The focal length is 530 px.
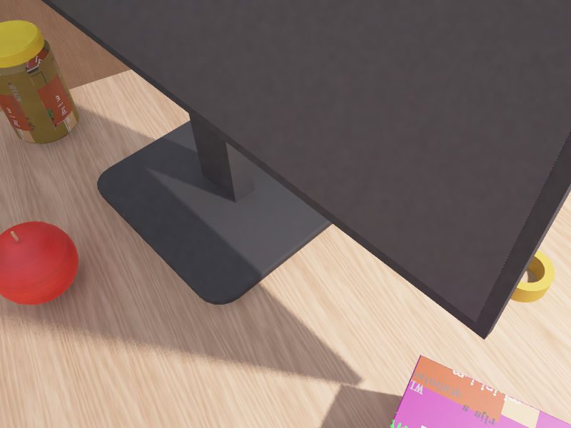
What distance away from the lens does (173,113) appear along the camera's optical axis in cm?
64.2

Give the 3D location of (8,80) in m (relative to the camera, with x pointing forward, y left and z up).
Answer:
(0.542, 0.281, 0.135)

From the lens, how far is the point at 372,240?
0.358m

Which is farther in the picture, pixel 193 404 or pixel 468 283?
pixel 193 404

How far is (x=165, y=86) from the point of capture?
0.477 metres

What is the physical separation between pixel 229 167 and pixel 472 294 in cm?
26.3

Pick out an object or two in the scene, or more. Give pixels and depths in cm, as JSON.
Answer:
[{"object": "monitor", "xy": [347, 134], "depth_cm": 31.1}]

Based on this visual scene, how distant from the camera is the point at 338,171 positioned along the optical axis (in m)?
0.341

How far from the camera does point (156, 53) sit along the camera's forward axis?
1.480 feet

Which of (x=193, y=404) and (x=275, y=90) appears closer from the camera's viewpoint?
(x=275, y=90)

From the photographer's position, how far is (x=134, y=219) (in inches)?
20.70

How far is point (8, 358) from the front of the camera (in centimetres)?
44.7

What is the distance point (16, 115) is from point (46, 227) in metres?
0.189

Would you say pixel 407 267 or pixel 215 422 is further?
pixel 215 422

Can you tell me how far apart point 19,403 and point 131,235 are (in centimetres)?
17.5

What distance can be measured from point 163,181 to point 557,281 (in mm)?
391

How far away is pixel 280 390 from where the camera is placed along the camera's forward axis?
0.421 metres

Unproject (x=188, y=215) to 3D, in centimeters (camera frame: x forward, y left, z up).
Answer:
(52.6, 9.6, -0.2)
